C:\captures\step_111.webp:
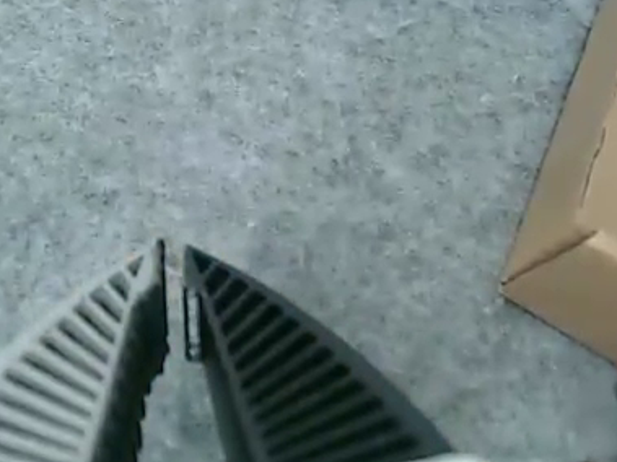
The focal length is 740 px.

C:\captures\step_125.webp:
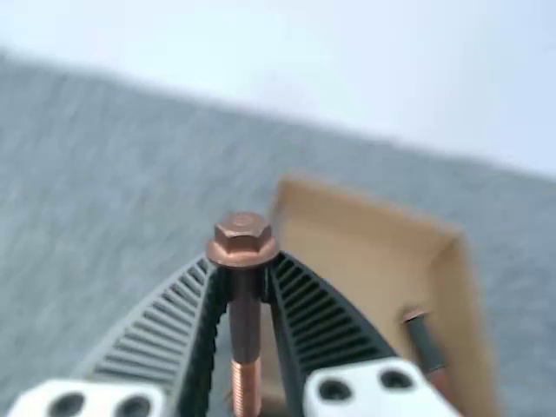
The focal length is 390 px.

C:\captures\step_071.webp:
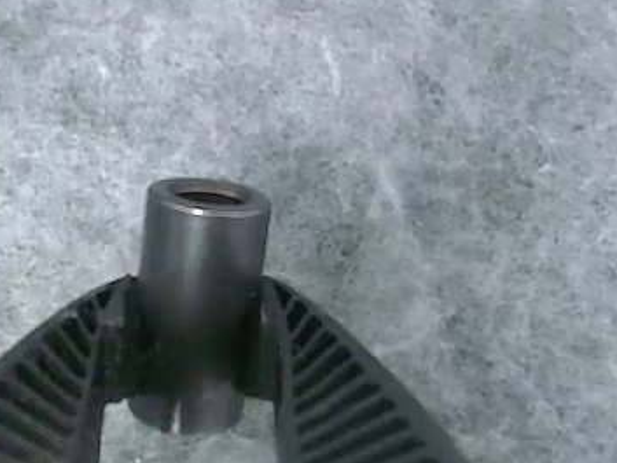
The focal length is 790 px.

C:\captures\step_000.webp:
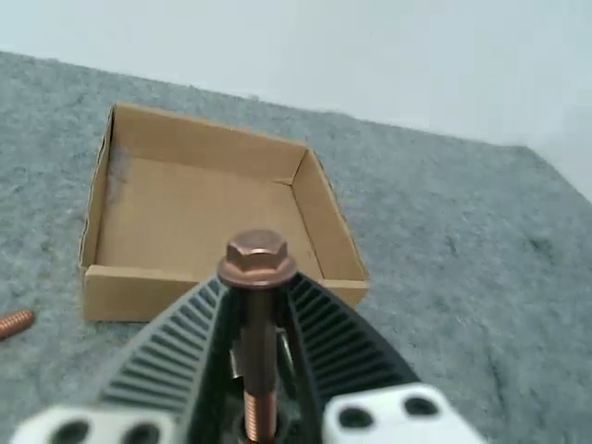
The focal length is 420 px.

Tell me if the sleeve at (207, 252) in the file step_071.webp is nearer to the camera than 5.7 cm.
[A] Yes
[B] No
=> [B]
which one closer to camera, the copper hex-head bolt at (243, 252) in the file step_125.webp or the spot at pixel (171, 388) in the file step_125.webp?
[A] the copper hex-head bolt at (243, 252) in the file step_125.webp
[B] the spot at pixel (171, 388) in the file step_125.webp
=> [B]
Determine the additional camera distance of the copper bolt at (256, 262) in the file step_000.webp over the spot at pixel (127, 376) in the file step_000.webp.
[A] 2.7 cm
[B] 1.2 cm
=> [A]
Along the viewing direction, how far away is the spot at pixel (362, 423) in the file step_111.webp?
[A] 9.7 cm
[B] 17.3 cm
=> [A]
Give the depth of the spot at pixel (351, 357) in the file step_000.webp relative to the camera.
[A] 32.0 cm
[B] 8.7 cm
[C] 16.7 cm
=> [B]
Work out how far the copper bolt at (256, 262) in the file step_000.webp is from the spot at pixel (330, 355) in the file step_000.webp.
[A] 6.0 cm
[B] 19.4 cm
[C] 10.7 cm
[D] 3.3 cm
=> [D]
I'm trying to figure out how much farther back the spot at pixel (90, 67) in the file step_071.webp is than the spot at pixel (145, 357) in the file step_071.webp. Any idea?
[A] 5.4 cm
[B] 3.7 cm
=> [B]
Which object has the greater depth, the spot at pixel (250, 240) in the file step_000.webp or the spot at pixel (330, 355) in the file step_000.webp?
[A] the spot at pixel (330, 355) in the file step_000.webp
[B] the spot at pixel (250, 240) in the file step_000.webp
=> [B]
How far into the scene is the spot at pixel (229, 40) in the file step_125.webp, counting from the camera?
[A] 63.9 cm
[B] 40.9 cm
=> [B]
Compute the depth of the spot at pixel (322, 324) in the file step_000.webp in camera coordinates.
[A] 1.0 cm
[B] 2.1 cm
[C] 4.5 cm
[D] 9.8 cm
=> [D]
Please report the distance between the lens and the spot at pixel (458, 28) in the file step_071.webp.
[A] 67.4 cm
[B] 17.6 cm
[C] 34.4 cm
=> [B]
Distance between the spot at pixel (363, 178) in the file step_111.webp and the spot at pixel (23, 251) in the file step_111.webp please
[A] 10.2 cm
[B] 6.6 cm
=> [A]
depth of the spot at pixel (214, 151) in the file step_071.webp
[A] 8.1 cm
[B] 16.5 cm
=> [B]
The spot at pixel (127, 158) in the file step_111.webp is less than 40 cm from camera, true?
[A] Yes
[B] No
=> [A]
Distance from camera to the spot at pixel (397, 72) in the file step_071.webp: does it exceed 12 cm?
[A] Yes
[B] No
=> [A]
